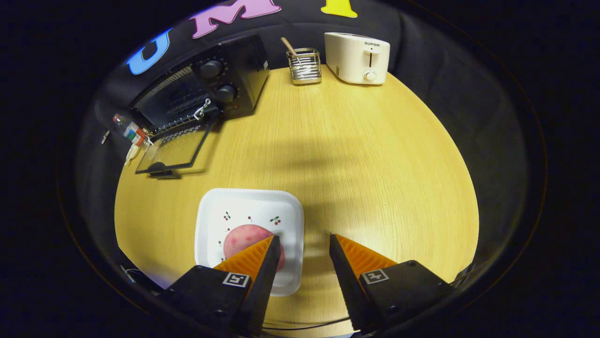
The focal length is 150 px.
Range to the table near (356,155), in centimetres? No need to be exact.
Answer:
22 centimetres
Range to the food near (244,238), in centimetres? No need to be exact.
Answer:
17 centimetres
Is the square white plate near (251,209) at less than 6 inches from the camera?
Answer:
nope
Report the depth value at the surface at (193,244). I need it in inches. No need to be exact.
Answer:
7 inches
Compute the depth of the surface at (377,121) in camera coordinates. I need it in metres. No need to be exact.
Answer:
0.26 metres
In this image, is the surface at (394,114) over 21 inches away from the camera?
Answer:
nope
